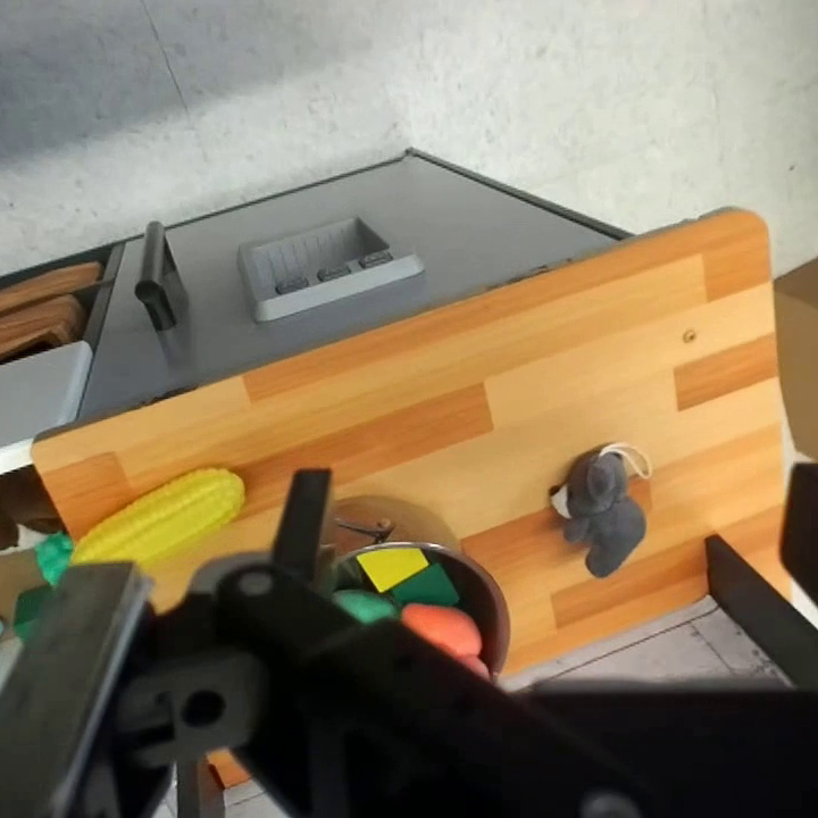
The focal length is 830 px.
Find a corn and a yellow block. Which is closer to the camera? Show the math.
Corn: pixel (174, 515), depth ~ 39.6 cm
Yellow block: pixel (391, 564), depth ~ 44.3 cm
Comparison: 39.6 < 44.3
Closer to the camera: corn
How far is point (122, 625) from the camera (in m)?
0.104
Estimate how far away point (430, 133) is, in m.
0.942
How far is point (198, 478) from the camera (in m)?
0.402
